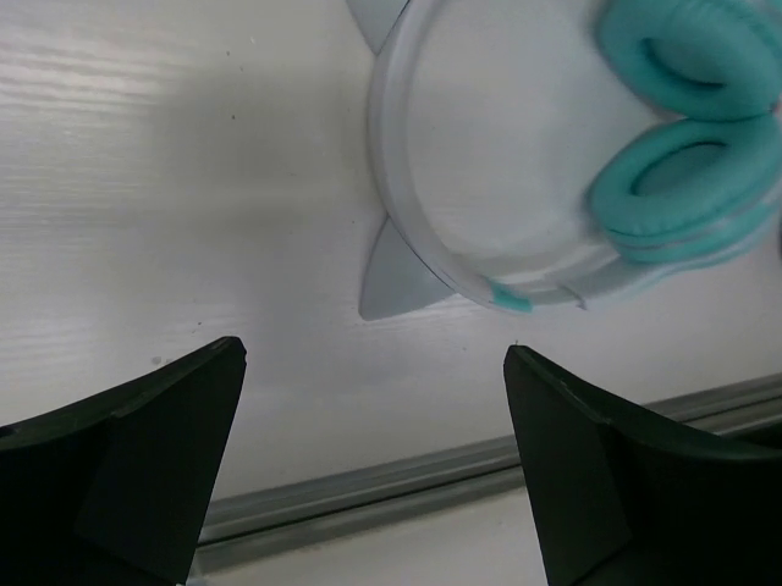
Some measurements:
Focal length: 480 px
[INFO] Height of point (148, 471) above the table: 12.9cm
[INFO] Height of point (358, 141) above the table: 0.0cm
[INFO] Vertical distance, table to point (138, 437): 13.0cm
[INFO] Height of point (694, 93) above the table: 4.1cm
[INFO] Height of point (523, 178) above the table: 0.0cm
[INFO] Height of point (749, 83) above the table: 6.7cm
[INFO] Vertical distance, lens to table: 21.6cm
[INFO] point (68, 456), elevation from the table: 14.4cm
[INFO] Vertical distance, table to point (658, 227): 5.8cm
